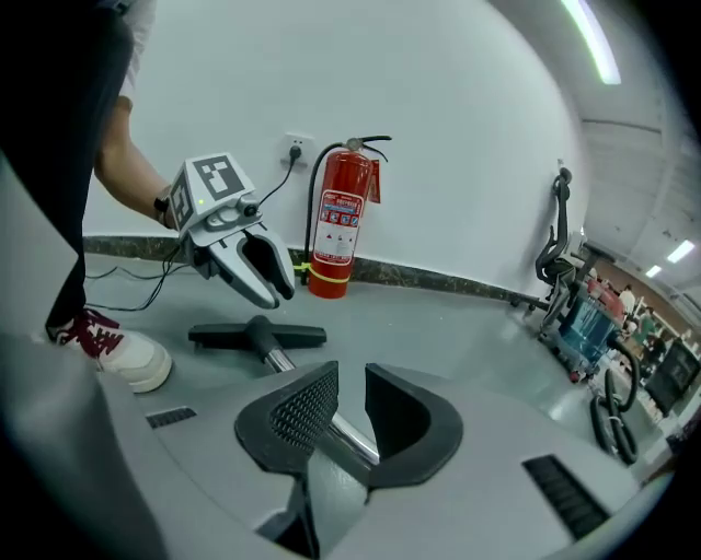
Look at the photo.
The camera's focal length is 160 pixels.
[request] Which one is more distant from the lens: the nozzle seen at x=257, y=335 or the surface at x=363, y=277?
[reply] surface at x=363, y=277
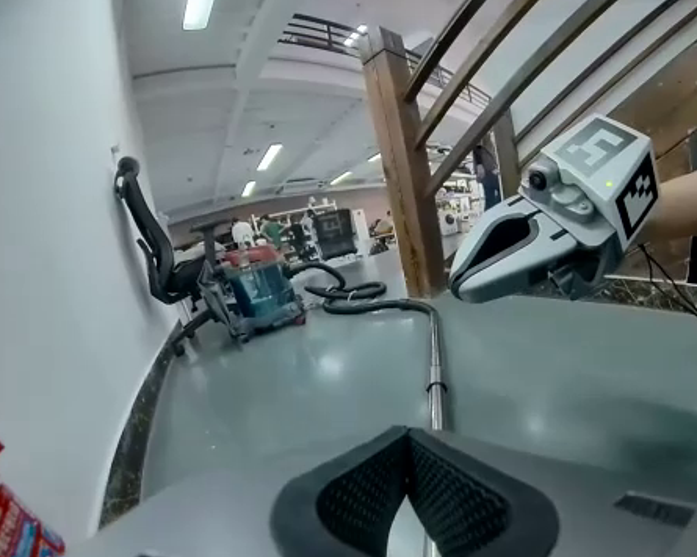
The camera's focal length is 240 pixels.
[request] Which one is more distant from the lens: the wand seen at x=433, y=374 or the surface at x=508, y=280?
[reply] wand seen at x=433, y=374
